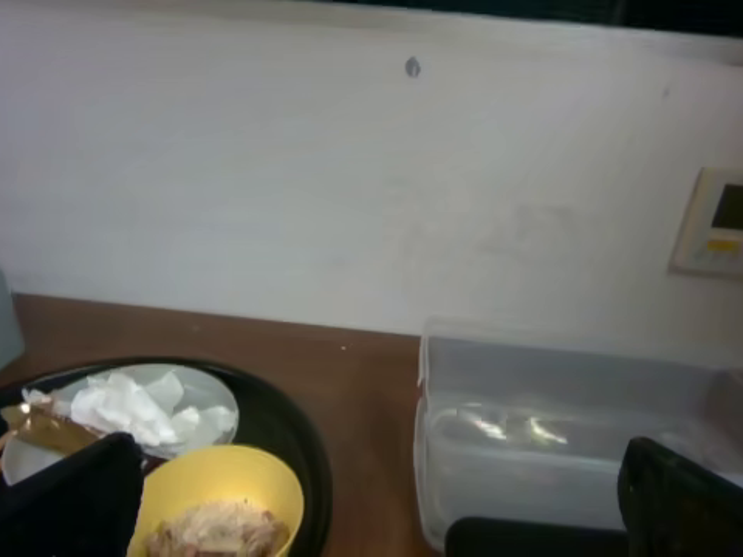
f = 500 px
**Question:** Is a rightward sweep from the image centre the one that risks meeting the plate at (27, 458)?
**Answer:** no

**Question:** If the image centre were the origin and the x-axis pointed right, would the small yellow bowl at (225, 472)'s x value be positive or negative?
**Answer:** negative

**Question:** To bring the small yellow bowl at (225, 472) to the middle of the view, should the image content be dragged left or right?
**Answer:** right

